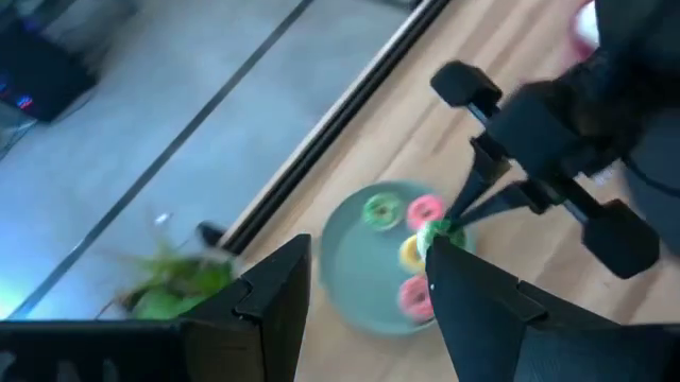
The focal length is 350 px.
(1) Needed: the hand-frame displacement taking the fingertips to the yellow donut.
Options: left by 6.9 centimetres, down by 15.5 centimetres, forward by 25.3 centimetres | right by 6.9 centimetres, up by 15.5 centimetres, forward by 25.3 centimetres | right by 6.9 centimetres, down by 15.5 centimetres, forward by 25.3 centimetres | left by 6.9 centimetres, up by 15.5 centimetres, forward by 25.3 centimetres
Solution: right by 6.9 centimetres, down by 15.5 centimetres, forward by 25.3 centimetres
